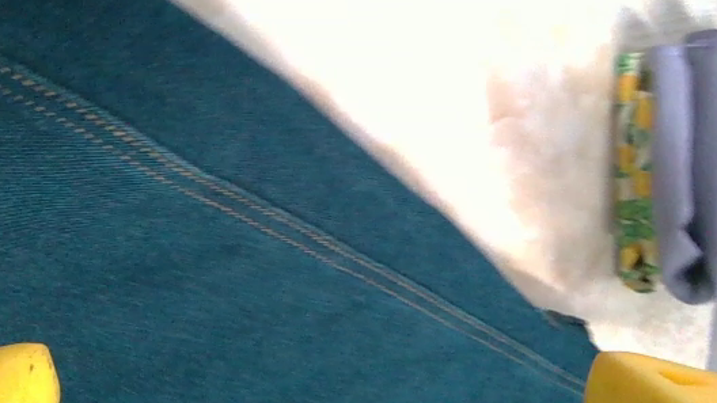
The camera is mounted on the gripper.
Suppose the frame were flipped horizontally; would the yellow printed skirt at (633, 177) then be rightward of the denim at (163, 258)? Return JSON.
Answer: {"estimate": "no"}
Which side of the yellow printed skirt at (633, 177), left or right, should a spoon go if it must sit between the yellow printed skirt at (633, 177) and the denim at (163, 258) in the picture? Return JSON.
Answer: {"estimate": "left"}
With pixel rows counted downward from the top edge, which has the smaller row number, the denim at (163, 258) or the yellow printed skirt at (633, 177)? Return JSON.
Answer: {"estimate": "the yellow printed skirt"}
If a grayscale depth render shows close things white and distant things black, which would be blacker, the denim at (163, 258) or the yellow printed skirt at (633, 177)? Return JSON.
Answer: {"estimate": "the yellow printed skirt"}
